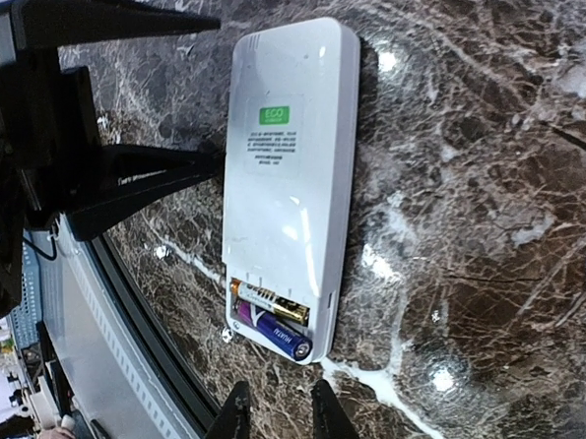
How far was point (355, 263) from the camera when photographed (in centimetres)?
12.9

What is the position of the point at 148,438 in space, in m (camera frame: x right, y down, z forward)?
(-0.153, 0.235, 0.285)

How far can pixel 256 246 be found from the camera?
137mm

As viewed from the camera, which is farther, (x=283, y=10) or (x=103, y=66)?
(x=103, y=66)

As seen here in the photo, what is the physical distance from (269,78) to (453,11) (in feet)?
0.24

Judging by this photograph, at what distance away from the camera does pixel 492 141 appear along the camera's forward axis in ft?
0.30

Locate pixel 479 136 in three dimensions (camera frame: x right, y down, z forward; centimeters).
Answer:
(6.0, -2.7, 9.5)

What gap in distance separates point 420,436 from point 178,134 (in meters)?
0.20

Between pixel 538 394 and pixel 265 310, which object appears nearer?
pixel 538 394

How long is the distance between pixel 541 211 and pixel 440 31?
0.07m

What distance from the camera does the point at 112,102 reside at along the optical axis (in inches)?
9.88

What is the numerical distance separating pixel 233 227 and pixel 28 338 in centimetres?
81.7

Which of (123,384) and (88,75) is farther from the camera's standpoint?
(123,384)

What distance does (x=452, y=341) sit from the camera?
0.11m

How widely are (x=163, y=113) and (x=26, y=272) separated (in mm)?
577

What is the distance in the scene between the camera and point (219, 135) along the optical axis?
16.9 centimetres

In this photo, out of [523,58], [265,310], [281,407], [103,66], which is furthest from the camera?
[103,66]

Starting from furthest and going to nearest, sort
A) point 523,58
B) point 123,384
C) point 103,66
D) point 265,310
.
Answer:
point 123,384 > point 103,66 > point 265,310 > point 523,58

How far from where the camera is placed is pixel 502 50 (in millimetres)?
86

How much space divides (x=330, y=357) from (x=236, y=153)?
0.10 meters

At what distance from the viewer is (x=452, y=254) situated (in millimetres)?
105

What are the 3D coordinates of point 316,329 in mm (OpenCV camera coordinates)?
(9, 42, 125)

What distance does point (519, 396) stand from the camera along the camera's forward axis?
0.296 feet
